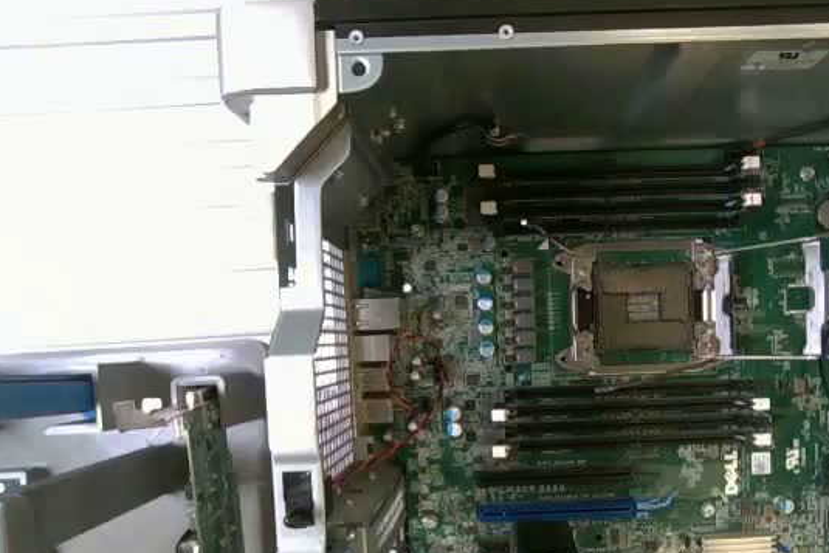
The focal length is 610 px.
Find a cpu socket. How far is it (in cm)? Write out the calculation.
Pixel: (645, 298)
Edge pixels: (571, 308), (724, 305)
Size in the image = sqrt((724 - 571)^2 + (308 - 305)^2) = 153 px
Physical size: about 9.1 cm
Distance = focal length * physical size / size in the image = 610 * 9.1 / 153 = 36.3 cm
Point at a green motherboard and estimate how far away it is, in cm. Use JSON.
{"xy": [698, 460], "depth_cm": 36.5}
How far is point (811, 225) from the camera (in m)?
0.360
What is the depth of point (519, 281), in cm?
35.9
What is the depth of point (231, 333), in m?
0.372
